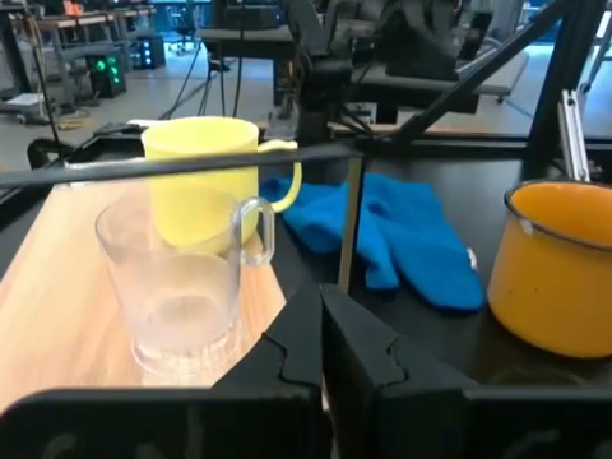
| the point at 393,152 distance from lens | 0.688 metres. |
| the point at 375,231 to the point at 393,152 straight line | 0.331 metres. |
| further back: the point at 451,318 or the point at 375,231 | The point at 375,231. |
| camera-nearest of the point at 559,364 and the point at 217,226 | The point at 217,226. |
